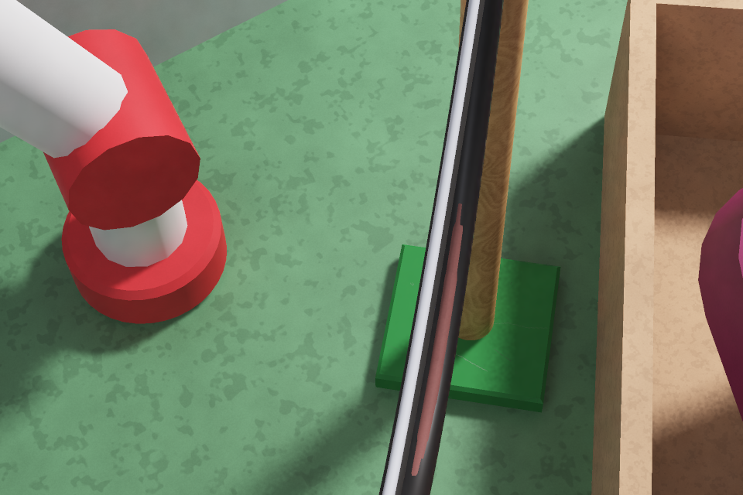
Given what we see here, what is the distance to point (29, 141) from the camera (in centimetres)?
63.9

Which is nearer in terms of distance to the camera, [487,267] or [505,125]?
[505,125]

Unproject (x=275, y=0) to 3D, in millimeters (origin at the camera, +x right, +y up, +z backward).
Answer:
(-64, 164, -891)

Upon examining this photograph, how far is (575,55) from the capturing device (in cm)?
86.7

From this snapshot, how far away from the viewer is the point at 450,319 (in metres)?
0.49

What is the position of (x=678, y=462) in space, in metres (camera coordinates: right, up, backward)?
(0.163, -0.114, -0.715)

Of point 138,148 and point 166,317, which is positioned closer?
point 138,148

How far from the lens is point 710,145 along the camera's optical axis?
82.3cm

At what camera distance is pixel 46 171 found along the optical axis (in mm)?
829

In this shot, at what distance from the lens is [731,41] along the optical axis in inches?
29.49

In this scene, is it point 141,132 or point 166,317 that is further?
point 166,317

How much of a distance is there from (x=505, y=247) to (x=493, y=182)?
0.18 m

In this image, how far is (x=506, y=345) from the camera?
741 millimetres

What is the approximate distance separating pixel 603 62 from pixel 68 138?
37.6 cm

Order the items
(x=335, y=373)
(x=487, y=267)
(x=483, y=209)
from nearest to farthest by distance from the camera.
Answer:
(x=483, y=209), (x=487, y=267), (x=335, y=373)

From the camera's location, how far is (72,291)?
78.3 cm

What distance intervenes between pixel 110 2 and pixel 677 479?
42.8 cm

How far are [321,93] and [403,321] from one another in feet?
0.59

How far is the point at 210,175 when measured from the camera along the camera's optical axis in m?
0.82

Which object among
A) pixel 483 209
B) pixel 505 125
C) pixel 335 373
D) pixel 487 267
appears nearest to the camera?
pixel 505 125

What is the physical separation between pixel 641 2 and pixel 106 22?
0.32m

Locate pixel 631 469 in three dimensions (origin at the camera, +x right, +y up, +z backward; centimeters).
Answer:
(11.4, -9.7, -58.9)

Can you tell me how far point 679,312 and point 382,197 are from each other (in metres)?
0.19
